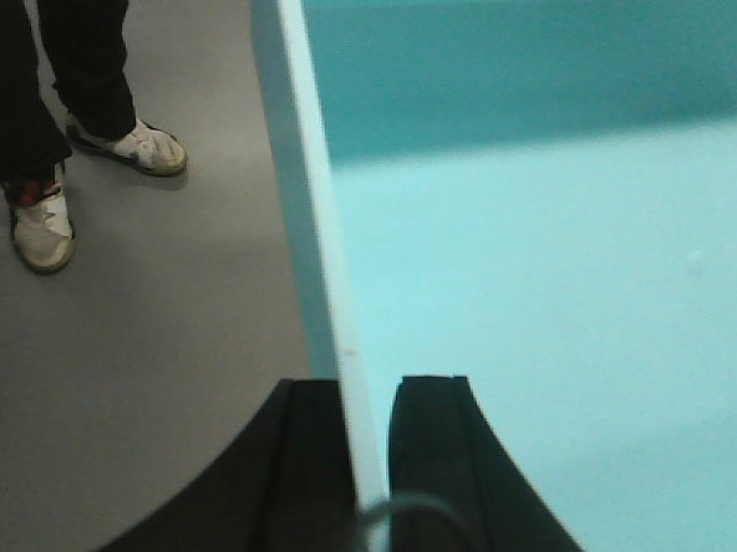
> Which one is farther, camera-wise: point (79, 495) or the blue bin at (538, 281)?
point (79, 495)
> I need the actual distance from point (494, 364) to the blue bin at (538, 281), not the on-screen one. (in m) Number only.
0.036
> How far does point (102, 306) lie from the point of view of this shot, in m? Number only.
1.190
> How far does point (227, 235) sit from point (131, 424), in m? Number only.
0.415
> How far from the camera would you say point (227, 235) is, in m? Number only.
1.303
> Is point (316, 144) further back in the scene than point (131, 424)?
no
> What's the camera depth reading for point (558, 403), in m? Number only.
0.209
